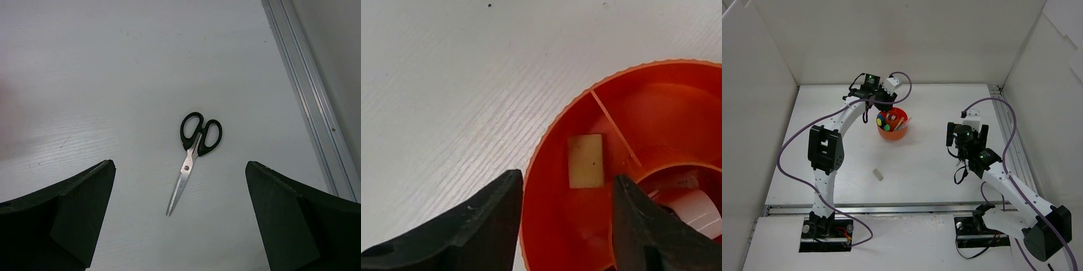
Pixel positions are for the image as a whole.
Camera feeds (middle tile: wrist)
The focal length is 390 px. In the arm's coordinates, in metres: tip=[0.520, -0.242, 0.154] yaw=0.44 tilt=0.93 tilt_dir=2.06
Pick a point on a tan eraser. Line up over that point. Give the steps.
Tan eraser: pixel (585, 161)
Spot straight below the gripper: (579, 170)
Error right in the picture ≈ 0.004 m
Error up in the picture ≈ 0.006 m
Picture right, in the arm's axes = (cos(yaw), sin(yaw)) = (cos(0.44), sin(0.44)) = (0.905, 0.426)
Picture up, in the arm's axes = (-sin(yaw), cos(yaw)) = (-0.426, 0.905)
Move = error right × picture right + error up × picture up = 0.004 × (0.905, 0.426) + 0.006 × (-0.426, 0.905) = (0.001, 0.007) m
Goal = tip + move = (0.520, -0.242) + (0.001, 0.007) = (0.521, -0.235) m
Length of the move = √(0.001² + 0.007²) = 0.007 m
Already lined up (within 0.02 m)? 0.007 < 0.02, so yes
